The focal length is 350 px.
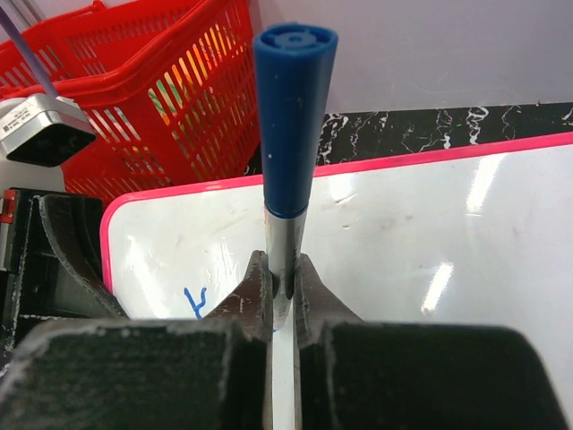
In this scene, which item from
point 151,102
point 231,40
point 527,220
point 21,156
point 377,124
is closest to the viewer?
point 527,220

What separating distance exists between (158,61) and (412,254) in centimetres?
29.5

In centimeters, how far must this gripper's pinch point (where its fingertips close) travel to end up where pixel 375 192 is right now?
7.2

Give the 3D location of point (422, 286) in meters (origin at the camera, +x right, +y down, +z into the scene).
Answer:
(0.069, 0.035, 0.182)

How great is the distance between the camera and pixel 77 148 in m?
0.239

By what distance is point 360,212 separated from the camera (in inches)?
7.57

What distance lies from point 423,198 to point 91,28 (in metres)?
0.682

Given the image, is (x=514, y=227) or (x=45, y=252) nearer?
(x=514, y=227)

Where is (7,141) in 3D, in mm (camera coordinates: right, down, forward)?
(-169, -46, 208)

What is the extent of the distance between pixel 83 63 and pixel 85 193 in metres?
0.327

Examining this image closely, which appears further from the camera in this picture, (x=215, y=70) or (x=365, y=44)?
(x=365, y=44)

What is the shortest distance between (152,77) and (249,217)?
20.9 centimetres

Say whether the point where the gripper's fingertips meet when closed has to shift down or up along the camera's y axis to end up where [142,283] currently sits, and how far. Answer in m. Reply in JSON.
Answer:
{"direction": "down", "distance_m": 0.023}

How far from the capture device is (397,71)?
1.699ft

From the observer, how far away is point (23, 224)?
20.9cm

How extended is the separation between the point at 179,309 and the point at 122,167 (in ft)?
0.883

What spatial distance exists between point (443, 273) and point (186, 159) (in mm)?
318

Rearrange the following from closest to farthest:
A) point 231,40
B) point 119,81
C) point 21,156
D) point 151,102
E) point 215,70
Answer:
1. point 21,156
2. point 119,81
3. point 151,102
4. point 215,70
5. point 231,40

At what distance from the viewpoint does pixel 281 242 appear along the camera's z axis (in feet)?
0.308

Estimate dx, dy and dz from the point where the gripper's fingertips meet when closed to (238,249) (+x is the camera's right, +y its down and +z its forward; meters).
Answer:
(-0.029, -0.001, 0.059)

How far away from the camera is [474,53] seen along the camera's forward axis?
46.5cm

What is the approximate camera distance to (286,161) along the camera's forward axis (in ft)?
0.213

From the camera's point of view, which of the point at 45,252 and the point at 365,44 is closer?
the point at 45,252

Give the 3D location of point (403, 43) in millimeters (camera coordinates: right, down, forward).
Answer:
(158, -245, 487)

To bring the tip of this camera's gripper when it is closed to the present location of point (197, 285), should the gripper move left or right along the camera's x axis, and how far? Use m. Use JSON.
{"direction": "left", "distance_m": 0.055}

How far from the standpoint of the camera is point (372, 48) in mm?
506

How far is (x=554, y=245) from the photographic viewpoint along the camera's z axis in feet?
0.541
